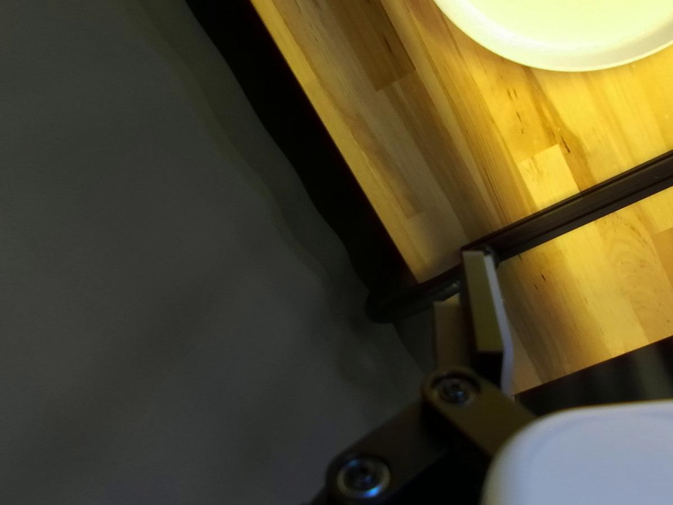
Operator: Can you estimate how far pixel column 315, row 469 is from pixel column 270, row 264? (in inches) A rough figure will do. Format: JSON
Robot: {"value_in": 7}
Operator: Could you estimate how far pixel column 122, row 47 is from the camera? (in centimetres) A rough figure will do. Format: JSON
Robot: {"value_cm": 49}
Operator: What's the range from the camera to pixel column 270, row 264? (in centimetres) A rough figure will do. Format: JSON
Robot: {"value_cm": 53}
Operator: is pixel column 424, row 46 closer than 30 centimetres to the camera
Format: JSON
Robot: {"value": false}
